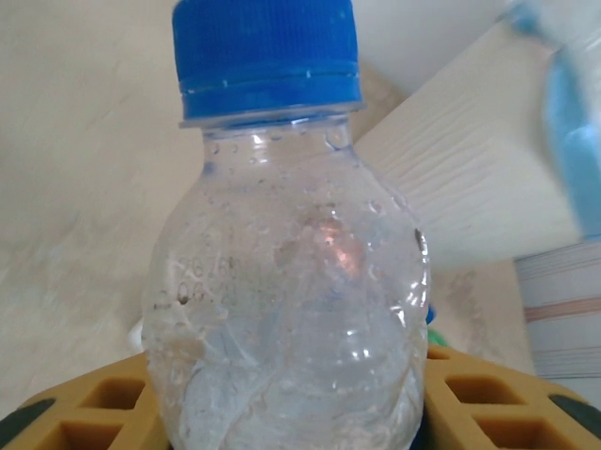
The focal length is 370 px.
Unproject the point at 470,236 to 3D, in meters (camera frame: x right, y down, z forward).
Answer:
(0.183, 0.015, 0.385)

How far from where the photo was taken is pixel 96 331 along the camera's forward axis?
0.261 meters

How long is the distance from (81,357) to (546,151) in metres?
0.383

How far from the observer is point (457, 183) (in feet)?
1.172

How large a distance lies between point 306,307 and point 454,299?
55.0 centimetres

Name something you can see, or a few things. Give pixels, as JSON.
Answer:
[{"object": "clear bottle", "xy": [291, 282]}]

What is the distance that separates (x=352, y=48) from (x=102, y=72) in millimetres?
342

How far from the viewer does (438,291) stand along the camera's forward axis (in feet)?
1.738

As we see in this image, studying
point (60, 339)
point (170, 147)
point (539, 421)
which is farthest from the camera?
point (170, 147)

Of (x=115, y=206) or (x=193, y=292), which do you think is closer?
(x=193, y=292)

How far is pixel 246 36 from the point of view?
0.063 meters

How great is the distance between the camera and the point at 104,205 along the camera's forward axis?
0.295 meters

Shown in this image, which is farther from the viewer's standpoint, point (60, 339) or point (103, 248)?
point (103, 248)

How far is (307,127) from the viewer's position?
72 millimetres

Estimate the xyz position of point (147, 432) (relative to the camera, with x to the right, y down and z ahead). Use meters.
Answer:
(-0.023, 0.033, 0.057)

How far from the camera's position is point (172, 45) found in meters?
0.396

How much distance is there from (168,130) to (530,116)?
0.320 m

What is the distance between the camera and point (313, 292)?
0.061 metres
